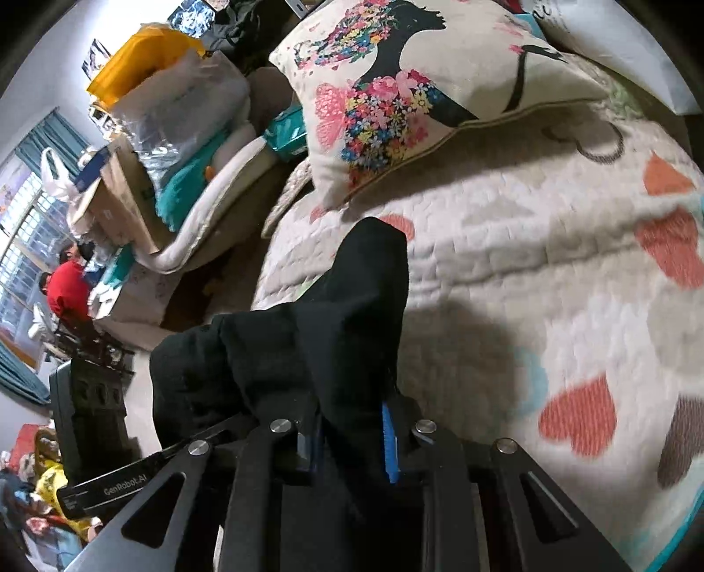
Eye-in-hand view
What's the camera's distance to the floral cushion @ 418,92 in millimeters? Number only.
Answer:
196
From the camera, how far is the spot at 335,482 in millimeters? Number only.
Answer:
99
please estimate depth for the heart-patterned quilt @ 549,273
(in millimeters) Number only.
Answer:
169
Check whether the distance from the camera to the spot at 297,167 is below 300 mm. Write 1 for yes and 0 for no.
Answer:
0
How far does the camera sit from the spot at 258,326 in millimeters? Number only.
Answer:
161
Taking depth into account, what's the distance between the heart-patterned quilt @ 549,273 and the floral cushion @ 418,92 in millimeters? Number only.
Answer:
204
Give me the depth of the spot at 458,319. (in millimeters) Number only.
Answer:
201
